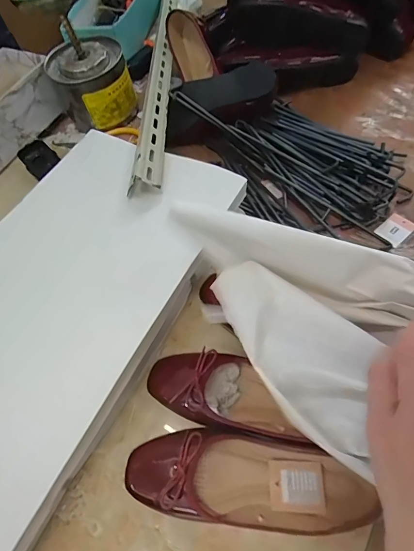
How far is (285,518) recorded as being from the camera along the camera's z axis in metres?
0.329

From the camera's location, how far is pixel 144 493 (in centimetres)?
33.7

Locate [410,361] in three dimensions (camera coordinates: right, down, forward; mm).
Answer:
(109, 46, 185)

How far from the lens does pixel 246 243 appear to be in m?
0.281

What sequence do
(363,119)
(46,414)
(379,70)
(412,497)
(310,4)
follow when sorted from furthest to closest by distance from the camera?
(379,70)
(363,119)
(310,4)
(46,414)
(412,497)

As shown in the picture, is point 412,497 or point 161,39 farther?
point 161,39

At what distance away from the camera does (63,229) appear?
515 millimetres

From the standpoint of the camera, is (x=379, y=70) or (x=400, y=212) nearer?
(x=400, y=212)

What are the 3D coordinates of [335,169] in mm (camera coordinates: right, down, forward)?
(196, -161, 526)

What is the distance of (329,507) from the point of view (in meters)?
0.329

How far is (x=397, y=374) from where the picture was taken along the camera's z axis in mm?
188

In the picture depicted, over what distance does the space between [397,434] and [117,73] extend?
65.3 centimetres

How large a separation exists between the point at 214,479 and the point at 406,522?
215mm

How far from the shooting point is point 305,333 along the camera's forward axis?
25.6 centimetres

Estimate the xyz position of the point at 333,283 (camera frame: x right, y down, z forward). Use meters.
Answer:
(0.099, 0.006, 0.271)

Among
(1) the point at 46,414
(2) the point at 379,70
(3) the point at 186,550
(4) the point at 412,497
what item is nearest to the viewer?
(4) the point at 412,497

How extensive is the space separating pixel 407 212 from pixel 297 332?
1.170 ft

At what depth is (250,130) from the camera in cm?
57.9

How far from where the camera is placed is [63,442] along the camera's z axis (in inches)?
16.75

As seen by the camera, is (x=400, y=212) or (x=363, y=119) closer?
(x=400, y=212)

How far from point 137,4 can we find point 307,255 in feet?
2.608

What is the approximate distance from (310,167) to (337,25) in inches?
10.92

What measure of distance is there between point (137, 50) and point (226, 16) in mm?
208
